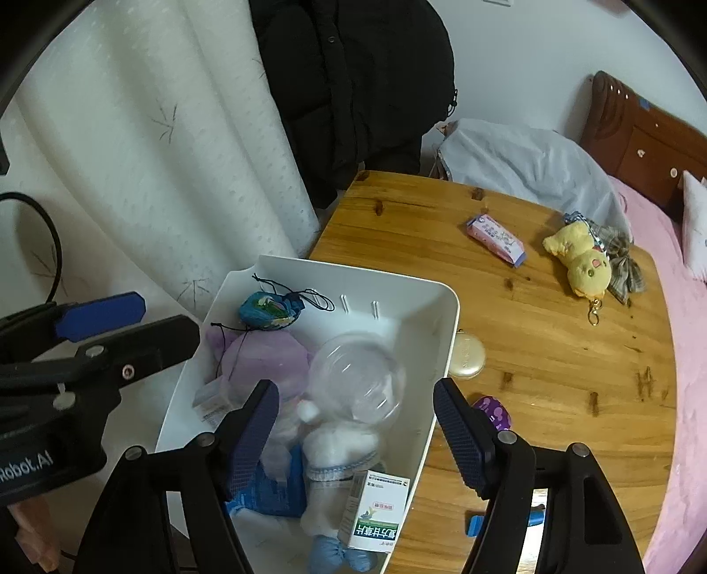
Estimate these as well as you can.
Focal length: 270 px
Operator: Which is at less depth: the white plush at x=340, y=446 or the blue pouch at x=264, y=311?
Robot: the white plush
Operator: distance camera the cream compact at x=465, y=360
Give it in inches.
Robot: approx. 10.8 inches
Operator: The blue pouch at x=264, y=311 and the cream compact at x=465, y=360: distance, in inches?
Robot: approx. 8.6 inches
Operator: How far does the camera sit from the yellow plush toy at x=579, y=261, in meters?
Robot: approx. 0.274 meters
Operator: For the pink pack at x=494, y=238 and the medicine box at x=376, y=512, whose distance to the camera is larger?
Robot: the pink pack
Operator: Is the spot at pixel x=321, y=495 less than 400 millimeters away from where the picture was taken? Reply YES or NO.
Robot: YES
